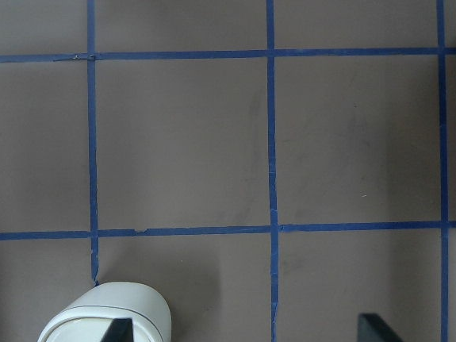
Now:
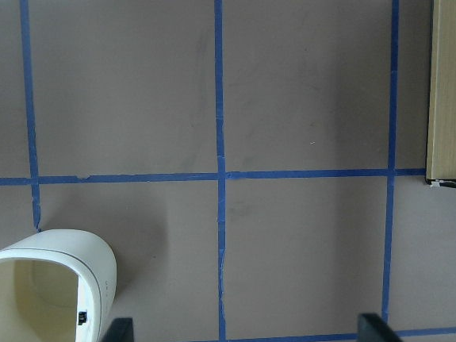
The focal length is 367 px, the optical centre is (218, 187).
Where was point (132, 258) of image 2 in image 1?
[186, 310]
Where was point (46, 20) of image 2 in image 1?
[111, 84]
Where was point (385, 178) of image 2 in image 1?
[439, 230]
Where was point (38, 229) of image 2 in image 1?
[95, 281]
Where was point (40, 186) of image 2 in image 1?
[99, 239]
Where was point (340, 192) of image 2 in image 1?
[393, 244]
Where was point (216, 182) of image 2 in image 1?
[268, 234]
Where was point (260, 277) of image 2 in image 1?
[314, 331]
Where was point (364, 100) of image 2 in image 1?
[414, 153]
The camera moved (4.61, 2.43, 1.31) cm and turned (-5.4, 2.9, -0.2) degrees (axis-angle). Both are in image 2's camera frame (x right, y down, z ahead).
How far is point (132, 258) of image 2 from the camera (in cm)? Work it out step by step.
In image 1: (186, 310)
Lens distortion: small
Corrected for the turn = (186, 310) rotated by (5.4, -2.9, 0.2) degrees = (168, 273)
Shift in x = 168 - 132 = 36 px
Pixels from centre = 168 - 218 = -50 px
Depth = (focal length * move right - pixels from centre * move ahead) / shift = (367 * 4.61 - (-50) * 1.31) / 36 = (1691.87 - (-65.5)) / 36 = 1757.37 / 36 = 48.8 cm
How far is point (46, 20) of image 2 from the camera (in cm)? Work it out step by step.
In image 1: (111, 84)
Lens distortion: small
Corrected for the turn = (111, 84) rotated by (5.4, -2.9, 0.2) degrees = (87, 43)
Shift in x = 87 - 46 = 41 px
Pixels from centre = 87 - 218 = -131 px
Depth = (focal length * move right - pixels from centre * move ahead) / shift = (367 * 4.61 - (-131) * 1.31) / 41 = (1691.87 - (-171.61)) / 41 = 1863.48 / 41 = 45.5 cm
